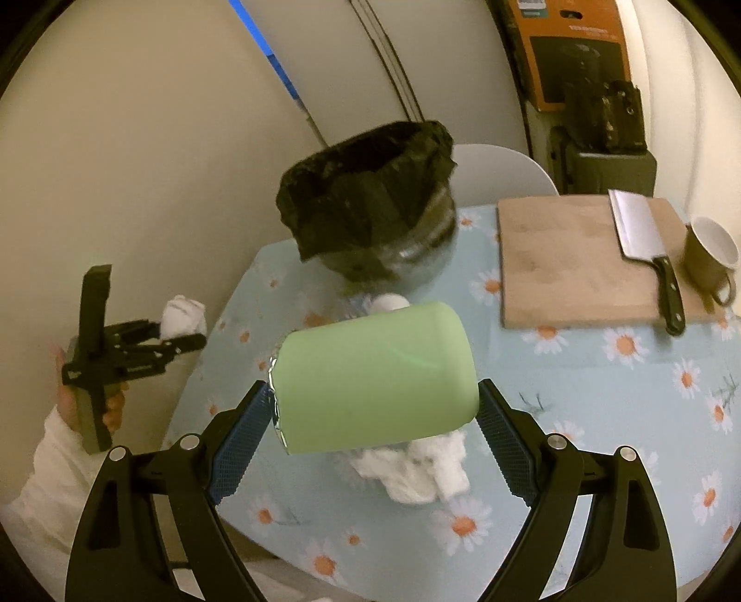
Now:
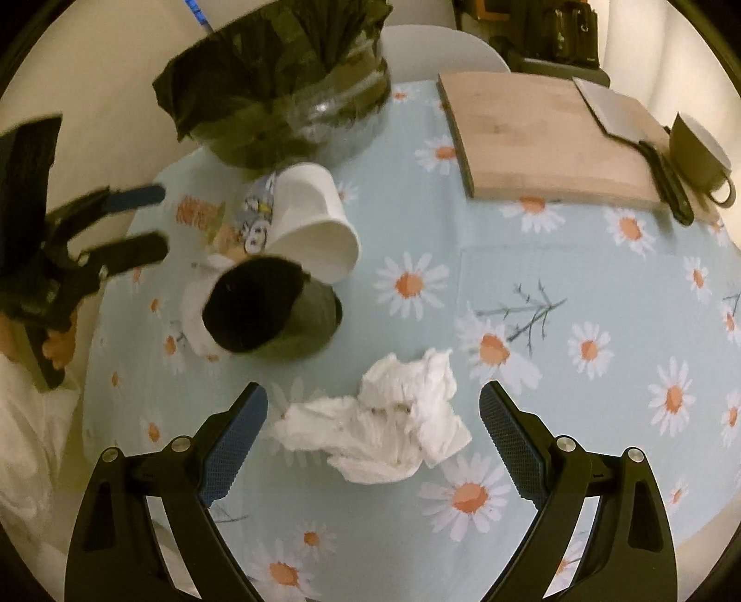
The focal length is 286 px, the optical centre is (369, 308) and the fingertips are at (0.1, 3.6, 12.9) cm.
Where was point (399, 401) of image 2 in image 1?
[429, 456]
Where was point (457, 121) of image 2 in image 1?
[504, 257]
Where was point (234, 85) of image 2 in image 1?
[344, 234]
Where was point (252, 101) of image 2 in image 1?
[357, 247]
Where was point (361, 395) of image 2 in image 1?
[408, 450]
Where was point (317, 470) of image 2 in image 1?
[371, 492]
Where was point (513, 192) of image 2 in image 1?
[533, 323]
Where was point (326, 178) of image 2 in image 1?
[405, 307]
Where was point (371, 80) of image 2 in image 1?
[440, 228]
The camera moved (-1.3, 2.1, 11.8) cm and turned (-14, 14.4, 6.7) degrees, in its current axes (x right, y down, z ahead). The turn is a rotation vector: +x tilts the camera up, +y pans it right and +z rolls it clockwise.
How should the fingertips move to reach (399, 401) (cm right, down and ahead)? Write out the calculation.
In image 1: (429, 456)
Lens distortion: too large to triangulate
Estimated depth ≈ 14.1 cm
Right of the camera ≈ 1.5 cm
Down from the camera ≈ 4.8 cm
Offset = (right, down, depth) - fingertips = (1.5, 4.8, 14.1) - (0.1, 3.6, 12.9) = (1.4, 1.2, 1.2) cm
Would the fingertips close on that exact spot? maybe
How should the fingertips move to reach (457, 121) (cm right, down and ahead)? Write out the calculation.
In image 1: (504, 257)
Lens distortion: too large to triangulate
Estimated depth ≈ 23.9 cm
Right of the camera ≈ 9.0 cm
Down from the camera ≈ -19.3 cm
Offset = (right, down, depth) - fingertips = (9.0, -19.3, 23.9) - (0.1, 3.6, 12.9) = (8.9, -22.9, 11.0) cm
Would the fingertips close on that exact spot? no
